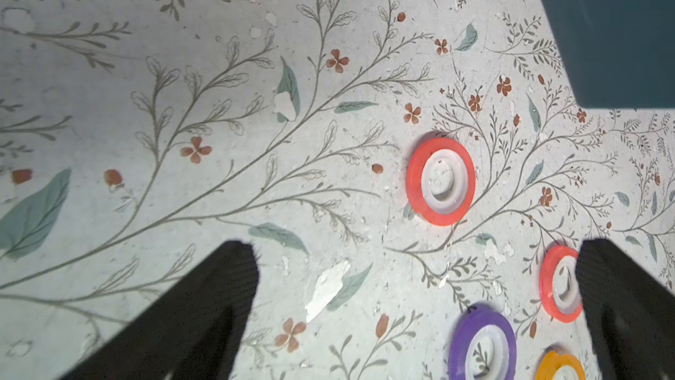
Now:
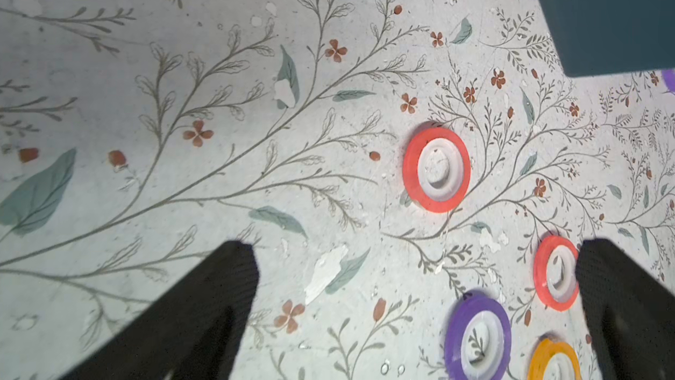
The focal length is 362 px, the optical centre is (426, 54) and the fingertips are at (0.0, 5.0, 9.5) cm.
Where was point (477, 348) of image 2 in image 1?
[482, 362]
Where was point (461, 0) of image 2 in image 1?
[466, 5]
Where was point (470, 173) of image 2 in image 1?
[475, 183]
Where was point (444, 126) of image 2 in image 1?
[448, 136]
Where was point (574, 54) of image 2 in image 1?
[588, 87]
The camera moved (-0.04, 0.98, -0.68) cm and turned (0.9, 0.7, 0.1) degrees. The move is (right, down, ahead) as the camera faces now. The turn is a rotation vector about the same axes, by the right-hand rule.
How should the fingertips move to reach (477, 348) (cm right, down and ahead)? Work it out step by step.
Match in image 1: (482, 362)
Lens distortion: small
Without the rotation = (482, 362) rotated by (-0.9, -0.7, -0.1) degrees = (479, 371)
Shift in y = 371 − 348 = 23 px
Pixels from centre = 371 − 54 = 317 px
Depth = (focal length × move down − pixels from centre × move ahead) / shift = (362 × 0.98 − 317 × (-0.68)) / 23 = (354.76 − (-215.56)) / 23 = 570.32 / 23 = 24.8 cm
Right of the camera ≈ 3.6 cm
Down from the camera ≈ 19.0 cm
Offset = (right, down, depth) − fingertips = (3.6, 19.0, 24.8) − (0.0, 5.0, 9.5) = (3.6, 14.0, 15.3) cm
Between the fingers? no
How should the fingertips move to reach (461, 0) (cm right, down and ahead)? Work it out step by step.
Match in image 1: (466, 5)
Lens distortion: small
Without the rotation = (466, 5) rotated by (-0.9, -0.7, -0.1) degrees = (461, 11)
Shift in y = 11 − 0 = 11 px
Pixels from centre = 11 − 54 = -43 px
Depth = (focal length × move down − pixels from centre × move ahead) / shift = (362 × 0.98 − (-43) × (-0.68)) / 11 = (354.76 − 29.24) / 11 = 325.52 / 11 = 29.6 cm
Right of the camera ≈ 2.9 cm
Down from the camera ≈ -4.1 cm
Offset = (right, down, depth) − fingertips = (2.9, -4.1, 29.6) − (0.0, 5.0, 9.5) = (2.9, -9.1, 20.1) cm
Between the fingers? no
